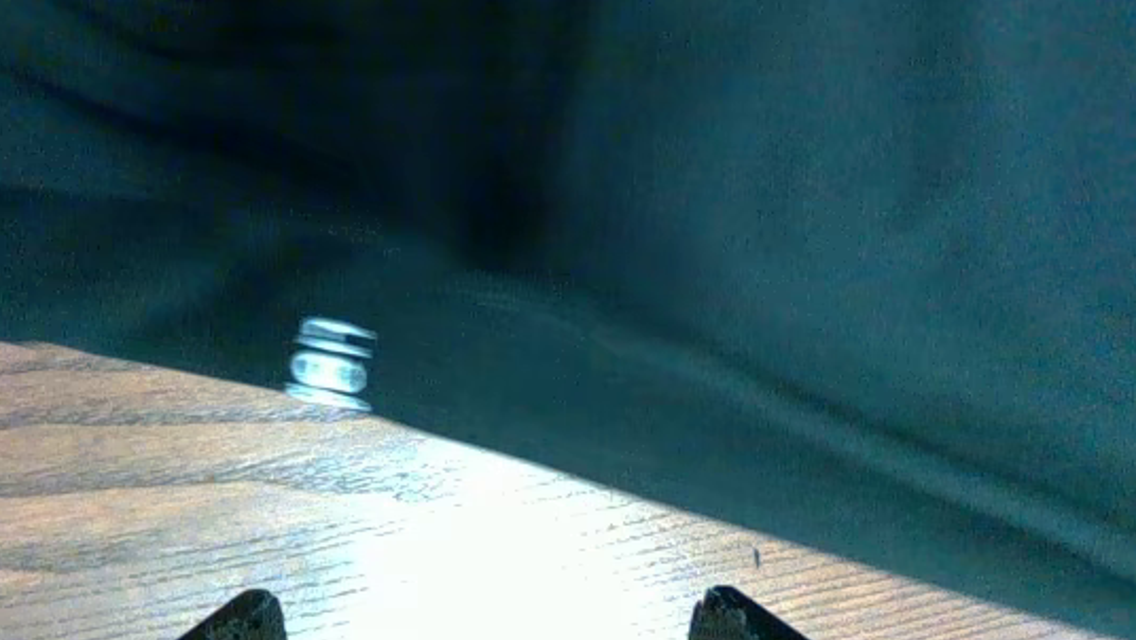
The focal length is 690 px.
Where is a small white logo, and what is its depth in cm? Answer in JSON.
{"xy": [327, 367], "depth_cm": 16.4}
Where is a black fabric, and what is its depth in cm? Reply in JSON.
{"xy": [732, 240], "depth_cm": 17.1}
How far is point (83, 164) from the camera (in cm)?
14.8
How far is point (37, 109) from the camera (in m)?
0.145
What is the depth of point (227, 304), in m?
0.158
